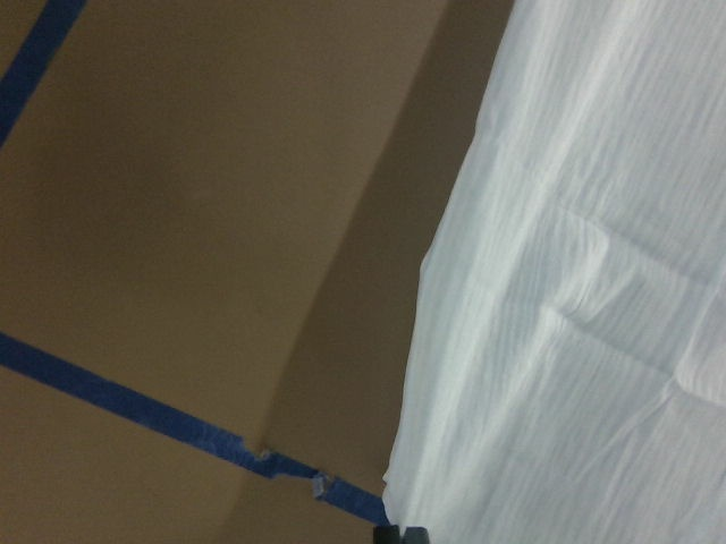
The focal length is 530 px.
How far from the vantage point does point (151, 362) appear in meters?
0.18

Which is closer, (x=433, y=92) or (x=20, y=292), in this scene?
(x=20, y=292)

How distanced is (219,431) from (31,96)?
0.428 feet

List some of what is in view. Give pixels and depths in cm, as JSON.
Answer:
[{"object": "shirt", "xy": [591, 285], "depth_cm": 21.8}]

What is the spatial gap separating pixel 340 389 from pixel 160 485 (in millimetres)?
72

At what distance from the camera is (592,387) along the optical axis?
8.65 inches

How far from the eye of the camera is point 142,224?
7.19 inches

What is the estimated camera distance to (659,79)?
22.2 centimetres

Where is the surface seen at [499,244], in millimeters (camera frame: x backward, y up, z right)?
(-210, 12, 54)

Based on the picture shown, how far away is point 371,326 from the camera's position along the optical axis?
0.659 feet

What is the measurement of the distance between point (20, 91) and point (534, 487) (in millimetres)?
239

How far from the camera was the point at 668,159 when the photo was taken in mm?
224

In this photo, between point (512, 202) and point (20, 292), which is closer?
point (20, 292)

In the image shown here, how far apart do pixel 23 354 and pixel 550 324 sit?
0.635ft

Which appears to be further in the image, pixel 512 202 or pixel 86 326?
pixel 512 202

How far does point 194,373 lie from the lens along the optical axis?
18.9 centimetres

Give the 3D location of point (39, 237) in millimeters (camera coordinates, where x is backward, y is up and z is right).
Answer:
(-176, 13, -109)

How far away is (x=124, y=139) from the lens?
0.18m
